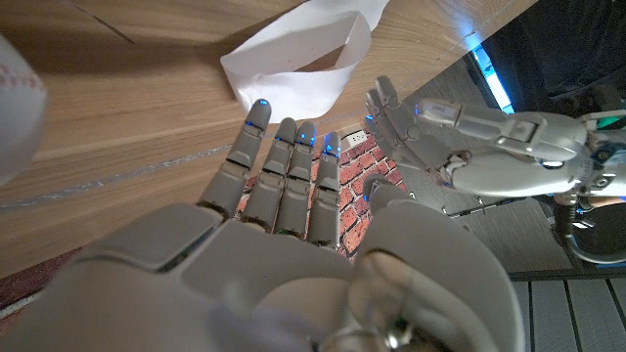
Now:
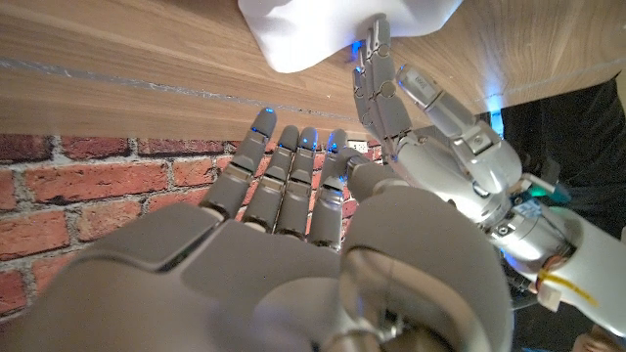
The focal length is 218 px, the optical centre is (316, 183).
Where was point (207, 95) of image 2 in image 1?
[212, 151]
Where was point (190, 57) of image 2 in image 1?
[190, 127]
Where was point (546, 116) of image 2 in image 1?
[528, 30]
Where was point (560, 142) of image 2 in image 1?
[553, 48]
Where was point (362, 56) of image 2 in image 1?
moved
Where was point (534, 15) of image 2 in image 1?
out of view
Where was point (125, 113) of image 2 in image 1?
[149, 196]
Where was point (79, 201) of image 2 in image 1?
hidden
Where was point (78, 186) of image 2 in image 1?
hidden
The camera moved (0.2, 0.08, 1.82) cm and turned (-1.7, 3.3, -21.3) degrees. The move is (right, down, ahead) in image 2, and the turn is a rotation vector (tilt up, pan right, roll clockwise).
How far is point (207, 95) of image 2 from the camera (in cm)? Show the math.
Same point in image 1: (212, 151)
Lens distortion: small, but non-square pixels can throw off triangulation
Depth ≈ 29.7 cm
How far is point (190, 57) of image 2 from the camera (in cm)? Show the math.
Same point in image 1: (190, 127)
Lens distortion: small, but non-square pixels can throw off triangulation
Depth ≈ 21.1 cm
